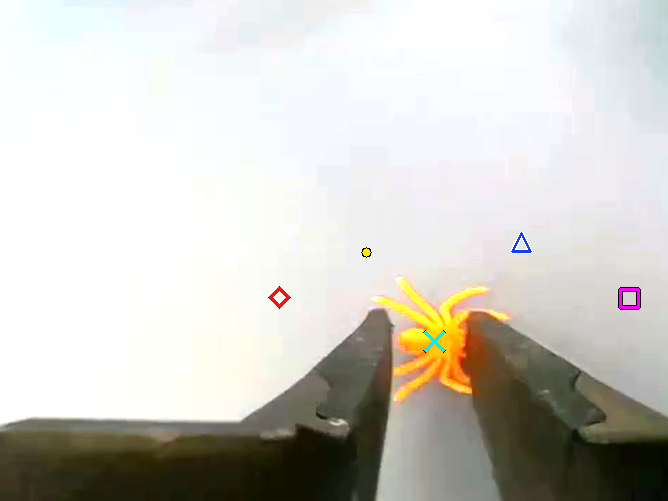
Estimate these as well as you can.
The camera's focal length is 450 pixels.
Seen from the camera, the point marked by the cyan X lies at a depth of 11 centimetres.
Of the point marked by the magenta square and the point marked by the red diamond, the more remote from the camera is the point marked by the red diamond.
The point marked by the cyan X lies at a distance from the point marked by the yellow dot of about 3 centimetres.
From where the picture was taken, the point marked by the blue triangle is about 11 centimetres away.
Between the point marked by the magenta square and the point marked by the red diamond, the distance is 9 centimetres.
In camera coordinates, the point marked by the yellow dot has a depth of 13 centimetres.
